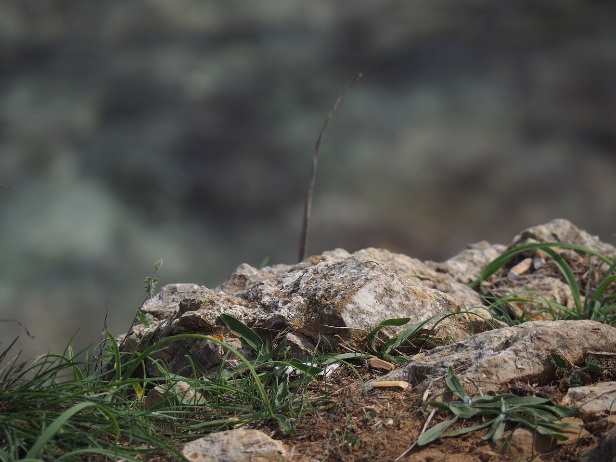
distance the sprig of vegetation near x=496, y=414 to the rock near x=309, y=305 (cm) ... 24.7
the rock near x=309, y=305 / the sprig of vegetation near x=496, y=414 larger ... rock
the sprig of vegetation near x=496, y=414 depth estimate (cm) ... 65.5
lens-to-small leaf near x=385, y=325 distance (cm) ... 78.5
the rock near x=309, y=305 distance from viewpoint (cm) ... 82.5
